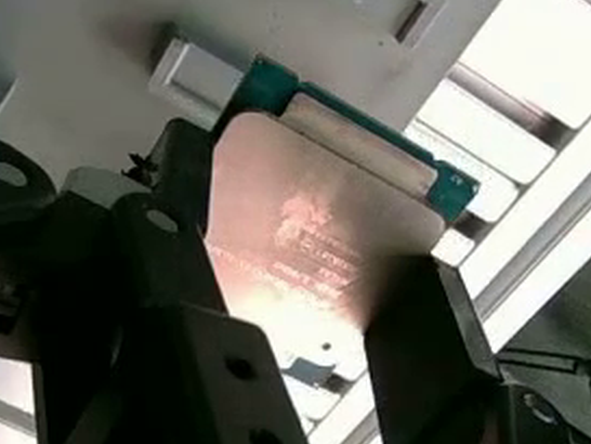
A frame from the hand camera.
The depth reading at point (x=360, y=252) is 0.15 m.
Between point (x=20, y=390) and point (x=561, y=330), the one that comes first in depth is point (x=20, y=390).
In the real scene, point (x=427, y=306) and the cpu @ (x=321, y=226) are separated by 0.02 m, point to point.
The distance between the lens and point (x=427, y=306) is 0.14 m.
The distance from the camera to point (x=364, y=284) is 0.15 m.
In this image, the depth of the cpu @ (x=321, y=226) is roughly 0.15 m.
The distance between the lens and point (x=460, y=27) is 0.25 m.
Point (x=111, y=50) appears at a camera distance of 0.25 m.
